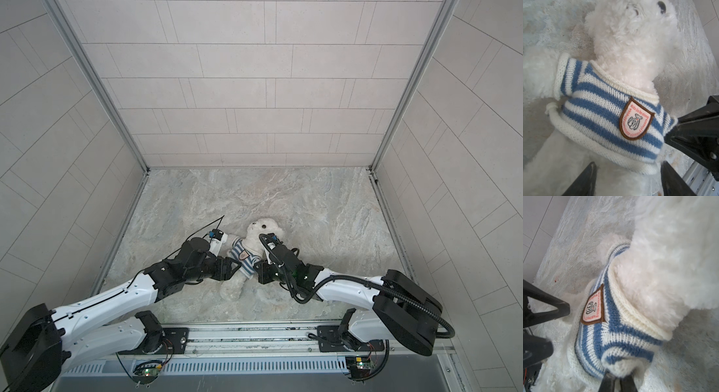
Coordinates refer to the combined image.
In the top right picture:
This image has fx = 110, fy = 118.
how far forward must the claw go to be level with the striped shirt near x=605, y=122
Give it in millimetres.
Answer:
Around 26 millimetres
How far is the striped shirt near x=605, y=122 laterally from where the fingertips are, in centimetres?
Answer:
2.1 centimetres to the left
